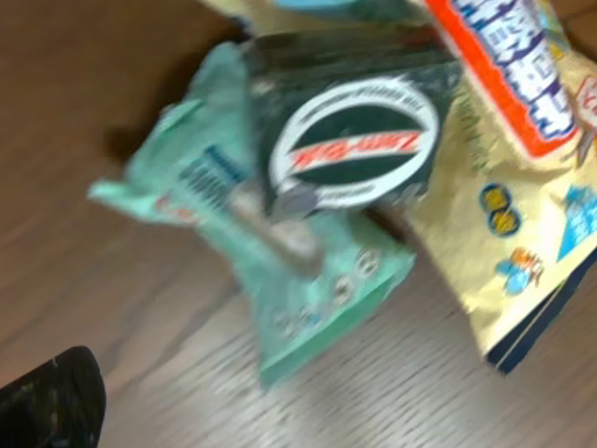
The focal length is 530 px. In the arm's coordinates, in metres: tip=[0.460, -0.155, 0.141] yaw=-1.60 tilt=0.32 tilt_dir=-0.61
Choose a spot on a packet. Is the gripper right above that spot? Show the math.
Packet: pixel (319, 265)
Spot straight below the gripper: (308, 228)
Error right in the image ≈ 0.004 m
Error up in the image ≈ -0.016 m
Image right, in the arm's axes = (cos(yaw), sin(yaw)) = (cos(-1.60), sin(-1.60)) = (-0.029, -1.000)
Image up, in the arm's axes = (-sin(yaw), cos(yaw)) = (1.000, -0.029)
Move = error right × image right + error up × image up = 0.004 × (-0.029, -1.000) + (-0.016) × (1.000, -0.029) = (-0.016, -0.004) m
Goal = tip + move = (0.460, -0.155) + (-0.016, -0.004) = (0.444, -0.159) m
Length of the move = √((-0.016)² + (-0.004)²) = 0.016 m
Lined up (within 0.02 m)? 0.016 < 0.02, so yes
